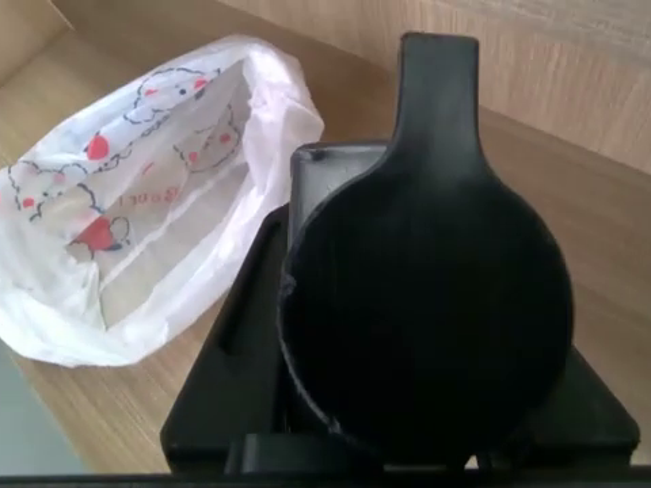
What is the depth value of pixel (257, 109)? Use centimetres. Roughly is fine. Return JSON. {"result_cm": 43}
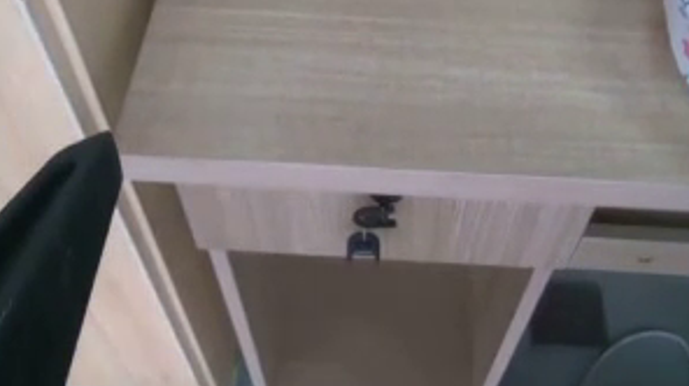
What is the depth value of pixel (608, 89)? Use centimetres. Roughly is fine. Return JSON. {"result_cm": 52}
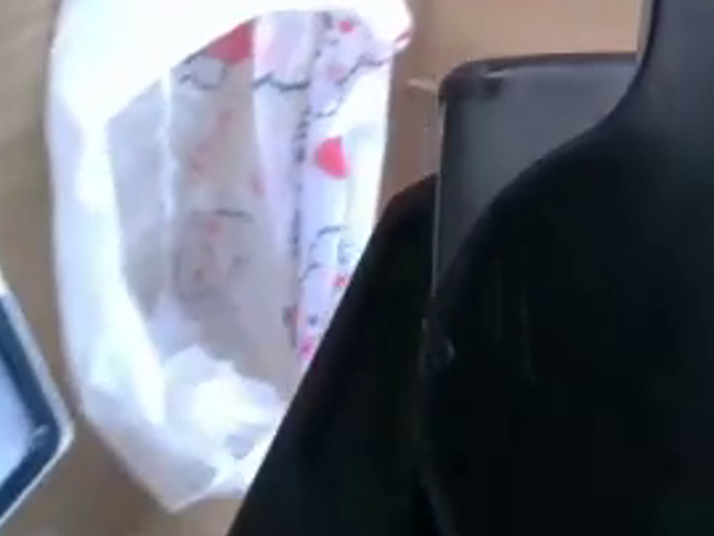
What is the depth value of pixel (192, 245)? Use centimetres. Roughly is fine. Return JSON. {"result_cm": 58}
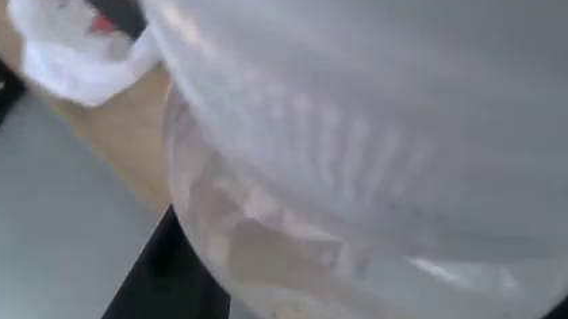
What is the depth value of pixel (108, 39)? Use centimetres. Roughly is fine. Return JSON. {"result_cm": 60}
